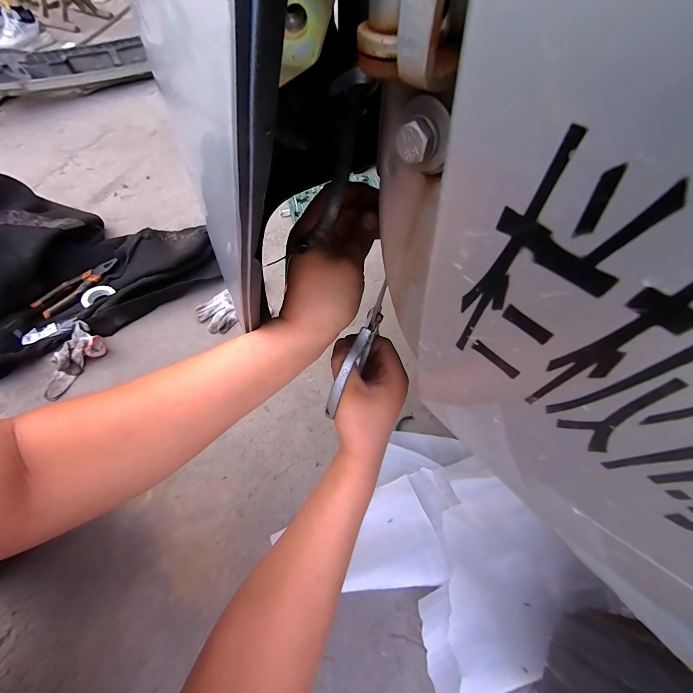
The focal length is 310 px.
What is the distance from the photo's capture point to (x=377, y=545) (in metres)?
0.53

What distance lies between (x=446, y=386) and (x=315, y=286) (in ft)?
0.58

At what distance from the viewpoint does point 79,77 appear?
4.053 feet

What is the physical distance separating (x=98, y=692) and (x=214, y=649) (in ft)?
1.31

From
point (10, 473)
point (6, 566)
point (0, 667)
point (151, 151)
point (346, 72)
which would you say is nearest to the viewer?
point (346, 72)

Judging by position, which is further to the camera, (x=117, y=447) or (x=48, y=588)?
(x=48, y=588)

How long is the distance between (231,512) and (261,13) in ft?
2.17

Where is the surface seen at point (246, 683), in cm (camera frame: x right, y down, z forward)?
(-7.9, 26.5, 24.1)

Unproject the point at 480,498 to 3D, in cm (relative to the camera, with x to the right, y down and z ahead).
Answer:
(22.6, 25.5, 51.4)

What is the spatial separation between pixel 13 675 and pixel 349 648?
1.667ft

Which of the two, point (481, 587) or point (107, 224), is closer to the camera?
point (481, 587)

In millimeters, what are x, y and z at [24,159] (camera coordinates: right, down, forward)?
(-1133, -659, 1076)

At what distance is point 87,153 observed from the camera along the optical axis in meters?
1.09

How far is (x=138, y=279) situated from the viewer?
739 mm

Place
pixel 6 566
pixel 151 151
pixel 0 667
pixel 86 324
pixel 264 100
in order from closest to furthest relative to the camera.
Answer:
1. pixel 264 100
2. pixel 0 667
3. pixel 6 566
4. pixel 86 324
5. pixel 151 151

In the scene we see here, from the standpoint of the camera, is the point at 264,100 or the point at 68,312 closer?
the point at 264,100

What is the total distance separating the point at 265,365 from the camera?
0.26 metres

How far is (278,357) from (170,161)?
1177 millimetres

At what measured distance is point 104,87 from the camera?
130.7cm

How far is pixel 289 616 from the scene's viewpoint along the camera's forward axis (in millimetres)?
262

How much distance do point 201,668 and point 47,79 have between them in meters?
1.90

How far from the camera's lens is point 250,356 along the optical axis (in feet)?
0.85

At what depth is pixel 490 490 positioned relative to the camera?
51.3 centimetres
